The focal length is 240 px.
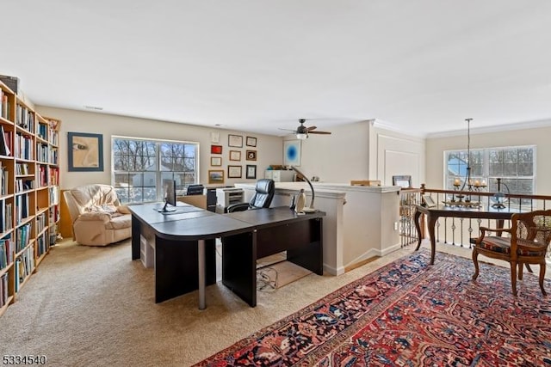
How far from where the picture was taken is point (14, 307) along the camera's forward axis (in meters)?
2.13

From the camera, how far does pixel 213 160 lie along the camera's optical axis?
6.07 m

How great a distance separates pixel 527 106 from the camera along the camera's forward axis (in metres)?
3.97

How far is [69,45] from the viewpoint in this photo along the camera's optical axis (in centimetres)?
218

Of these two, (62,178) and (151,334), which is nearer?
(151,334)

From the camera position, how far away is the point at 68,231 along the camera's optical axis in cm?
439

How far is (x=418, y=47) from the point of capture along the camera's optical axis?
7.15ft

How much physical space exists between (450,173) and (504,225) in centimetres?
250

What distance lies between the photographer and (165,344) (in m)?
1.70

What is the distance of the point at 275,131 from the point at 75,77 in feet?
14.6

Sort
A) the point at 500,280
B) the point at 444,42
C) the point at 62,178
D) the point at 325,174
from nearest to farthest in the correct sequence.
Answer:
the point at 444,42, the point at 500,280, the point at 62,178, the point at 325,174

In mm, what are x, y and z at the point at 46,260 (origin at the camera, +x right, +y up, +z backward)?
(-3031, -1027, -3229)

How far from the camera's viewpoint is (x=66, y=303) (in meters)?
2.21

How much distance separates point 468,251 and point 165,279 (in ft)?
13.6

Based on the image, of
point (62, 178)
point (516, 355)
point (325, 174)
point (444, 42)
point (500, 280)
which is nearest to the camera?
point (516, 355)

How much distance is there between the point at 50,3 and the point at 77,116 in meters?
3.48

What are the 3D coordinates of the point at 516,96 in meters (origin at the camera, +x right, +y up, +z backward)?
(3.47, 1.25, -3.49)

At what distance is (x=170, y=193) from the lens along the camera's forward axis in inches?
114

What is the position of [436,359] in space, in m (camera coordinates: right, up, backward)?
(1.04, -1.14, -1.57)

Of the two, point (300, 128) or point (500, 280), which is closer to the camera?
point (500, 280)

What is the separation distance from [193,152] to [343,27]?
4.67 meters

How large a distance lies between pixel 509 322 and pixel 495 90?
2.90 metres

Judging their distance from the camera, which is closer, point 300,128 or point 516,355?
point 516,355
